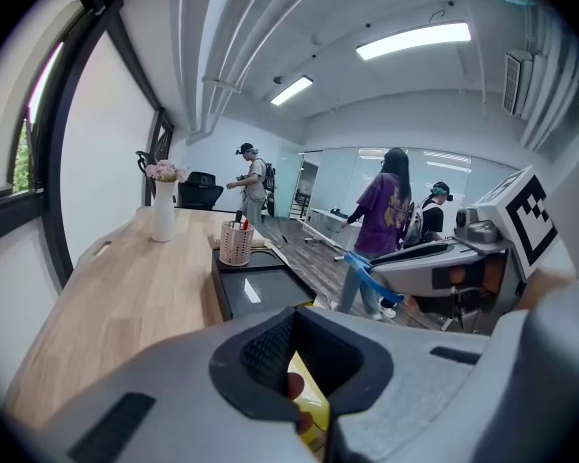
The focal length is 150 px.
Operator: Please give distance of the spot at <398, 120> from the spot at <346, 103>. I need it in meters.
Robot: 1.37
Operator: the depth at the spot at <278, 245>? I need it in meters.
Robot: 2.82
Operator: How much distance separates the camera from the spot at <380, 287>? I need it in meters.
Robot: 0.13
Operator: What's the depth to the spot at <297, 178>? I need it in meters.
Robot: 4.65
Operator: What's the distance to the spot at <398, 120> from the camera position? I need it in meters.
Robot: 2.16
